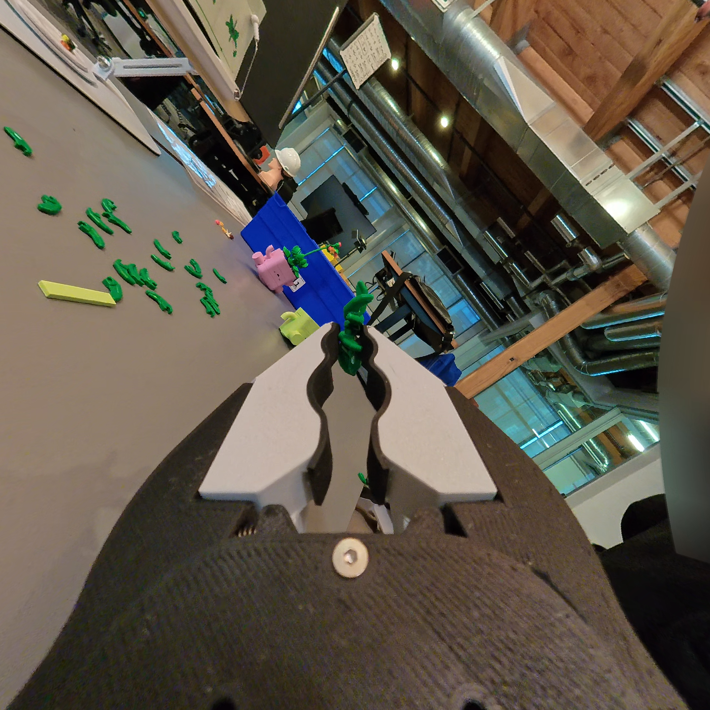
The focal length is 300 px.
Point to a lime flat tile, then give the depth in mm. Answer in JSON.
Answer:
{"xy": [77, 294], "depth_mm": 146}

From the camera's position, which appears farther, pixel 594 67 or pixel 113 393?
pixel 594 67

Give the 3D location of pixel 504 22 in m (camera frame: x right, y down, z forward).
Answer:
(1.278, -2.837, 2.538)

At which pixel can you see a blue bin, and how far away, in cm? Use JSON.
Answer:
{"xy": [320, 285], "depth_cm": 55.1}

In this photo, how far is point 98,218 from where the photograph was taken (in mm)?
201

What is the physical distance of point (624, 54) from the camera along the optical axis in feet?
7.456

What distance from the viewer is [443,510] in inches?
2.46

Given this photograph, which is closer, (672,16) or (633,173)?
(672,16)

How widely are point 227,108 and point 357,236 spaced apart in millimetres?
3847

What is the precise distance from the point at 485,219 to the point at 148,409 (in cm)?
538.5

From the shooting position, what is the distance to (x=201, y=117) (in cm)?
220.6

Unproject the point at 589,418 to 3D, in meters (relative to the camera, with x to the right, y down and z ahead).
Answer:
(3.729, 1.015, 4.742)

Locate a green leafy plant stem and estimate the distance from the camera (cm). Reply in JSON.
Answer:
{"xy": [355, 307], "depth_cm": 14.0}

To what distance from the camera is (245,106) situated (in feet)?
1.469

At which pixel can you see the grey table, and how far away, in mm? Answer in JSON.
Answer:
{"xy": [77, 384], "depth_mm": 122}

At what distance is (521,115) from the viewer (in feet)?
7.629

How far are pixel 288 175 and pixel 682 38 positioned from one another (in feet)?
9.101

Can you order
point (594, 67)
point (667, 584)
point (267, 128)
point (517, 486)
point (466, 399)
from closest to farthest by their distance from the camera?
point (517, 486) → point (466, 399) → point (667, 584) → point (267, 128) → point (594, 67)

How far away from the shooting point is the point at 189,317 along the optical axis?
228 millimetres

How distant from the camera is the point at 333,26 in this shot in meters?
0.516

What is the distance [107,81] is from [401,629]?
2.267 ft

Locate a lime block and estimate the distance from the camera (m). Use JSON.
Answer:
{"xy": [297, 326], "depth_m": 0.385}
